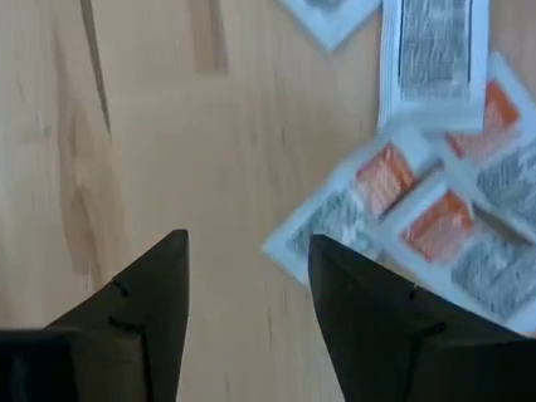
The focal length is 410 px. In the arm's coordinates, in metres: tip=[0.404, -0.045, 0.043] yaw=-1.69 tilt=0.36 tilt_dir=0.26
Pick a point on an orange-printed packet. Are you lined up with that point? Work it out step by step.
Orange-printed packet: pixel (493, 271)
Spot straight below the gripper: (258, 234)
Gap right in the picture: about 0.075 m
Gap up in the picture: about -0.010 m
Picture right, in the arm's axes = (cos(yaw), sin(yaw)) = (cos(-1.69), sin(-1.69)) = (-0.119, -0.993)
Picture up, in the arm's axes = (-sin(yaw), cos(yaw)) = (0.993, -0.119)
Move = gap right * picture right + gap up * picture up = 0.075 * (-0.119, -0.993) + (-0.010) * (0.993, -0.119) = (-0.019, -0.073) m
Target = tip + move = (0.404, -0.045) + (-0.019, -0.073) = (0.385, -0.118) m
Distance to move = sqrt((-0.019)^2 + (-0.073)^2) = 0.075 m
Lined up (within 0.02 m)? 0.075 >= 0.02, so no
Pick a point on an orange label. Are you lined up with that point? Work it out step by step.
Orange label: pixel (441, 230)
Spot straight below the gripper: (258, 234)
Gap right in the picture: about 0.058 m
Gap up in the picture: about 0.003 m
Picture right, in the arm's axes = (cos(yaw), sin(yaw)) = (cos(-1.69), sin(-1.69)) = (-0.119, -0.993)
Picture up, in the arm's axes = (-sin(yaw), cos(yaw)) = (0.993, -0.119)
Move = gap right * picture right + gap up * picture up = 0.058 * (-0.119, -0.993) + 0.003 * (0.993, -0.119) = (-0.004, -0.058) m
Target = tip + move = (0.404, -0.045) + (-0.004, -0.058) = (0.400, -0.103) m
Distance to move = sqrt((-0.004)^2 + (-0.058)^2) = 0.058 m
Lined up (within 0.02 m)? 0.058 >= 0.02, so no
